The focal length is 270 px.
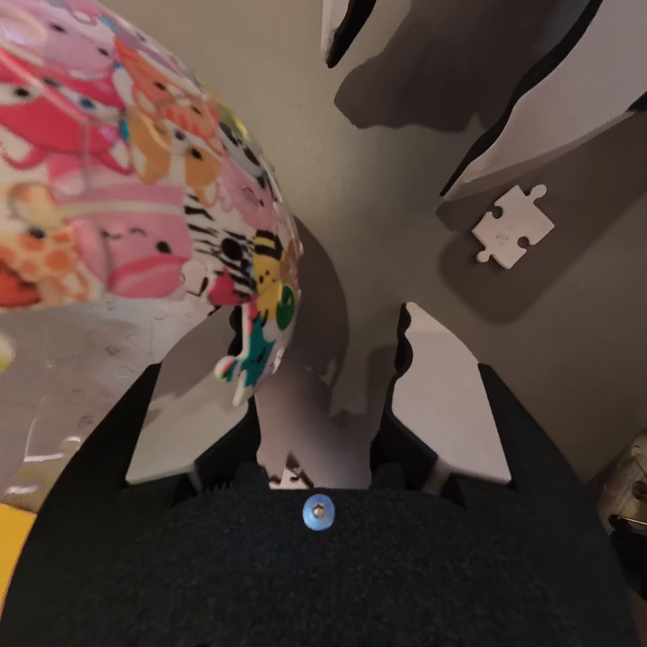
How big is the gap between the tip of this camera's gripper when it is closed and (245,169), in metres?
0.090

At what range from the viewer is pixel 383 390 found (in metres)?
0.155

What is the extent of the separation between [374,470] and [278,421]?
0.216ft

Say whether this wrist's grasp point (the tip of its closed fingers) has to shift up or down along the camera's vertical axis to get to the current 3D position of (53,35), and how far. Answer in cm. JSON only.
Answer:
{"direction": "up", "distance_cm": 2.9}

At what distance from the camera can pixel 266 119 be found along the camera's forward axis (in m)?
0.133

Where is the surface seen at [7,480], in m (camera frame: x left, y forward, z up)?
(0.096, 0.082, -0.047)

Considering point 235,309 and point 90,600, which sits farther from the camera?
point 235,309

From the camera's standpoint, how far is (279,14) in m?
0.123

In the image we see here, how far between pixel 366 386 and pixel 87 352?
0.482 feet

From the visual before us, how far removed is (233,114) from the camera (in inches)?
2.51

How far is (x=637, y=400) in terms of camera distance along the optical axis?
141 millimetres

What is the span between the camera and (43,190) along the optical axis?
3.3 cm

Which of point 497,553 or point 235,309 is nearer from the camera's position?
point 497,553

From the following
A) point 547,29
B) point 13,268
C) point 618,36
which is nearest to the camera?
point 13,268

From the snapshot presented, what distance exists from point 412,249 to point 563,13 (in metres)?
0.109

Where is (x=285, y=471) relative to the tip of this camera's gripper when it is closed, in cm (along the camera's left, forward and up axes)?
(2.2, 2.2, -10.0)

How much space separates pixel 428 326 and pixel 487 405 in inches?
1.52

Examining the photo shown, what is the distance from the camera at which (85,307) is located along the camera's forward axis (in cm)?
13.7

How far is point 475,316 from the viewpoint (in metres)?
0.142

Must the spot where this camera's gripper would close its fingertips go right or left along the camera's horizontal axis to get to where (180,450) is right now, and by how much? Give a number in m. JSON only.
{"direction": "left", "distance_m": 0.032}

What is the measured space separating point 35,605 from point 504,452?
9.0 centimetres

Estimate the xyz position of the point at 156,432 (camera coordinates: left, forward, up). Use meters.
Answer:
(0.041, 0.067, -0.027)

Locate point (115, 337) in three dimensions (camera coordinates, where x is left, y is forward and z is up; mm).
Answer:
(113, 147, -7)

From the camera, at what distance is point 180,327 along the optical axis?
15.5 cm

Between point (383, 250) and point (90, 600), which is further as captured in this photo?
point (383, 250)

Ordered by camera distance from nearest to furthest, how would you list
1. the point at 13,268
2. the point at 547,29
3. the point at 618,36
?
the point at 13,268
the point at 618,36
the point at 547,29

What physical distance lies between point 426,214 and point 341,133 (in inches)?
2.24
